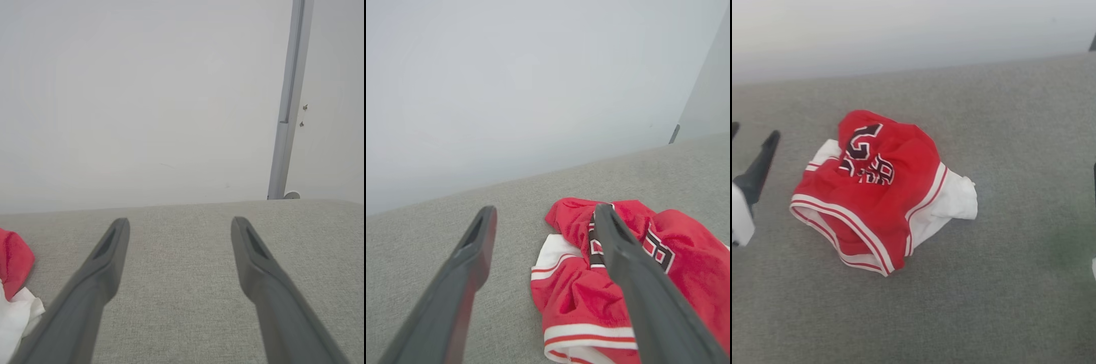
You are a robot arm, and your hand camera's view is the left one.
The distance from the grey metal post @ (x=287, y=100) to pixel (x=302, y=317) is 56.7 centimetres.
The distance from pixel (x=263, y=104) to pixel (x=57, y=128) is 43.5 centimetres.
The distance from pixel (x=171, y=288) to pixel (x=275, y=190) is 45.9 centimetres.
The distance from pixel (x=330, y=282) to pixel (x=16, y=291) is 33.1 centimetres.
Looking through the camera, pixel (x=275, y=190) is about 63.8 centimetres away.
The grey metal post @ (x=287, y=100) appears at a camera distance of 55.1 centimetres.
